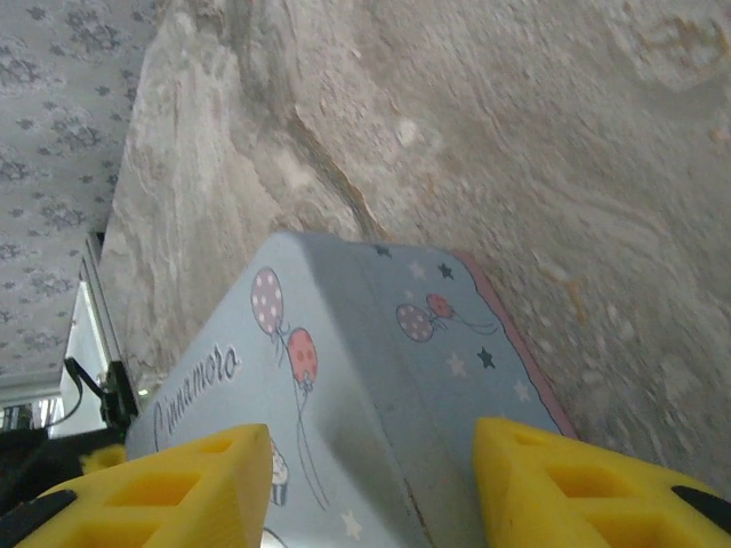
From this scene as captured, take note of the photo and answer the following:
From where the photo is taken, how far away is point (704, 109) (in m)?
0.110

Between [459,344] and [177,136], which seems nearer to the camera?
[459,344]

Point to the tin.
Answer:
(377,365)

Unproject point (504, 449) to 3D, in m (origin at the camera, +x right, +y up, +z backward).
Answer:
(0.023, -0.030, -0.076)

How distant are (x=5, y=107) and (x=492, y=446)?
1.868 ft

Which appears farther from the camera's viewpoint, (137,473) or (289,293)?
(289,293)

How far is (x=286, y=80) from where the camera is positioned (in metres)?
0.248

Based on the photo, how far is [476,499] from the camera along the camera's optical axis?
91 mm

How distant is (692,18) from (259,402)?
150mm

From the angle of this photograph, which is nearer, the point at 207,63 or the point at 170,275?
the point at 207,63

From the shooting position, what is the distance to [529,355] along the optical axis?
14.0 centimetres

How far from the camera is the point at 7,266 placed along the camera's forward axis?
550 millimetres

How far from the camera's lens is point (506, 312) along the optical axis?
148mm

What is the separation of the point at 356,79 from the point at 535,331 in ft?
0.452

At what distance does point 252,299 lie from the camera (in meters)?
0.125

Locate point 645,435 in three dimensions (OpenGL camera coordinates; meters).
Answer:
(0.075, -0.044, -0.119)

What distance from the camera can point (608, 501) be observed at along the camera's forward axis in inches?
2.37

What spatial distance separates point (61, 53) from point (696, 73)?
54.0 cm
